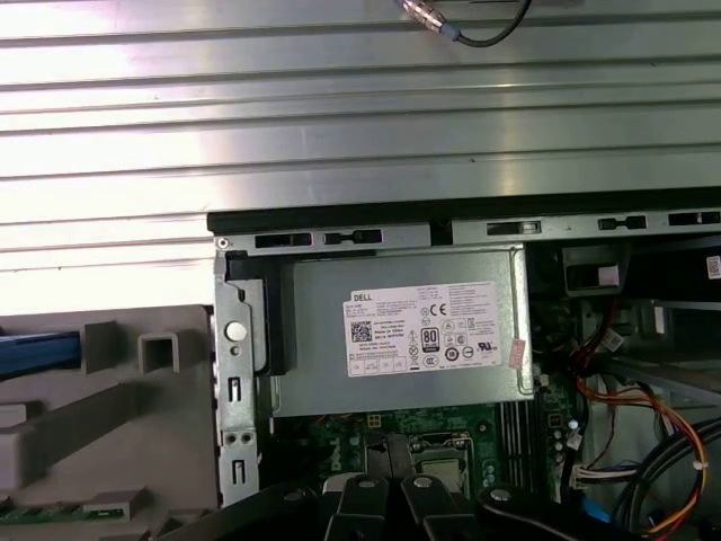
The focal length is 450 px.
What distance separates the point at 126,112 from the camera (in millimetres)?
381

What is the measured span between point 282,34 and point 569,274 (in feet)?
1.04

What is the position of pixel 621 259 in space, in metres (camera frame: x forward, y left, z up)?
(0.227, -0.133, 0.008)

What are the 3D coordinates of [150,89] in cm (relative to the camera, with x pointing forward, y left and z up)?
(38.2, 18.2, 16.1)

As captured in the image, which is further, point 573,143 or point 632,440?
point 573,143

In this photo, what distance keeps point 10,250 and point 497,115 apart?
0.44 m

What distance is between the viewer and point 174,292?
377mm

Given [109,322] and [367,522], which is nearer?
[367,522]

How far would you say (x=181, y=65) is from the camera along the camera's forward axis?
0.38m

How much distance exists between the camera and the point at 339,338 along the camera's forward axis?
22.1 cm

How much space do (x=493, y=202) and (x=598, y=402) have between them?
237 mm

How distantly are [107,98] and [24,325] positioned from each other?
204mm

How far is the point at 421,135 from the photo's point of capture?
1.272ft

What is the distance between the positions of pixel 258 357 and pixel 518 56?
351mm

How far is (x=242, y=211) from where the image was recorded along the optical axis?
21.1 centimetres

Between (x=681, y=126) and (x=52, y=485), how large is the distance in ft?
2.04

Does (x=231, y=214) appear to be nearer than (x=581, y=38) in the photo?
Yes

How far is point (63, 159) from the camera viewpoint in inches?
14.91

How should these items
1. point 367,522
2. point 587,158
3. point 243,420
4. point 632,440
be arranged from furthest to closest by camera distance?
point 587,158, point 632,440, point 243,420, point 367,522

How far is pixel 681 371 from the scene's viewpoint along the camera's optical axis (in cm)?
28.0

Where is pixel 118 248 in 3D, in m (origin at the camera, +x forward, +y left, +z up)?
(0.377, 0.207, 0.023)

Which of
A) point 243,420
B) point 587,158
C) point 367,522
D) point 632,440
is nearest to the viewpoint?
point 367,522

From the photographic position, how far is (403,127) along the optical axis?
0.39 m
